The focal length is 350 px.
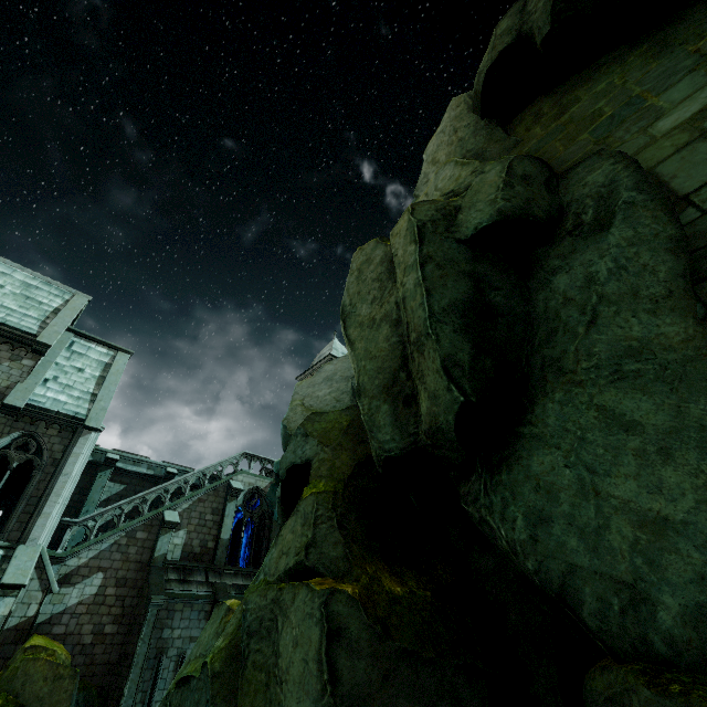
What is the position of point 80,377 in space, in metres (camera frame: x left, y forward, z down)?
(14.71, 19.02, 1.28)

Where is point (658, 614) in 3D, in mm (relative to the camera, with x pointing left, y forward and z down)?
(-2655, 3072, 2271)

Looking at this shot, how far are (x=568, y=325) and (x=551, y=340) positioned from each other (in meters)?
0.28

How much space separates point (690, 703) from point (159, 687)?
64.2 feet

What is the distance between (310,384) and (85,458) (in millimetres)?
11666

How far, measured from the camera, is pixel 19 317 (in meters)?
17.6

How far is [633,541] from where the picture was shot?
3.36m

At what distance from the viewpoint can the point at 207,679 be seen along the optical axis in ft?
17.9

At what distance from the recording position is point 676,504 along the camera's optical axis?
3328mm

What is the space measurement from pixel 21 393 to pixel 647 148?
22.8 m

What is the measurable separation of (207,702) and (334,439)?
4625mm

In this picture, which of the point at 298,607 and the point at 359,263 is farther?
the point at 359,263

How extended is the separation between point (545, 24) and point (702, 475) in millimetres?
8299

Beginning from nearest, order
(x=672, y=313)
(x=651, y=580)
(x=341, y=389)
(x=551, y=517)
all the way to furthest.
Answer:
(x=651, y=580) → (x=551, y=517) → (x=672, y=313) → (x=341, y=389)

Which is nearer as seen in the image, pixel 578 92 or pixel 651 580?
pixel 651 580

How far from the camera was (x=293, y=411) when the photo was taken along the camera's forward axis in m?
13.8

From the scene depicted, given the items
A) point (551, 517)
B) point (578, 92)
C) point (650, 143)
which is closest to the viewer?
point (551, 517)

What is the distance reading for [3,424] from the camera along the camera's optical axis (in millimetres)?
15344

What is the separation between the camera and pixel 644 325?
168 inches

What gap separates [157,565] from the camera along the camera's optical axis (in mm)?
16953

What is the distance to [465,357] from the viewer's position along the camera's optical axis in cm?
480

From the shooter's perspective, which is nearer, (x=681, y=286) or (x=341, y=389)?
(x=681, y=286)

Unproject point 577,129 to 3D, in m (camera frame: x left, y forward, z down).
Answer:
(-4.20, 6.64, -4.20)
